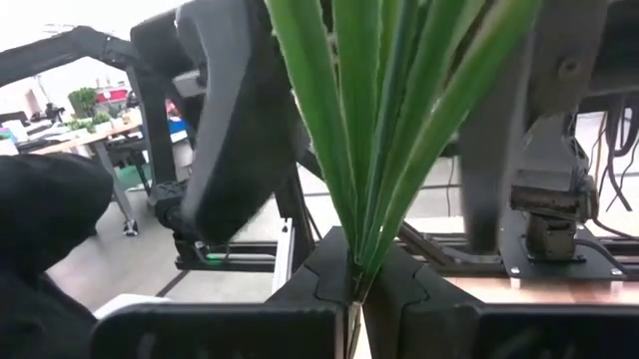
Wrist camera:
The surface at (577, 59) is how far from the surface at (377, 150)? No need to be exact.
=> around 61 millimeters
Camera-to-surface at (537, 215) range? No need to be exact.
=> around 418 millimeters
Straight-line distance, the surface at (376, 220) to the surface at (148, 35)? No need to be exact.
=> around 119 millimeters
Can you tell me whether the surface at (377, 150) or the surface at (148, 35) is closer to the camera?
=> the surface at (377, 150)
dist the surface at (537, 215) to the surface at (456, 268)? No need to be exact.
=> around 127 millimeters
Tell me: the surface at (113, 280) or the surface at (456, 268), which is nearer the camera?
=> the surface at (456, 268)
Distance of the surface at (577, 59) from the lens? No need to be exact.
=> around 84 millimeters
